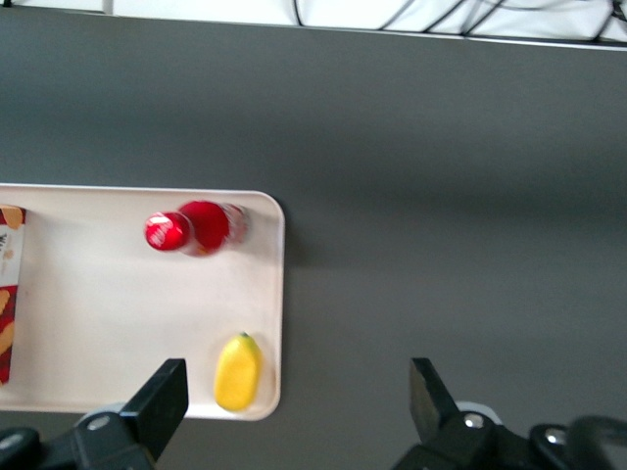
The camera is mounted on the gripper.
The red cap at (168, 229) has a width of 30 millimeters.
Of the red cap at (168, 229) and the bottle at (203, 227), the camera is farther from the bottle.
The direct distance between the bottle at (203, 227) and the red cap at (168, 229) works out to 42 millimeters.
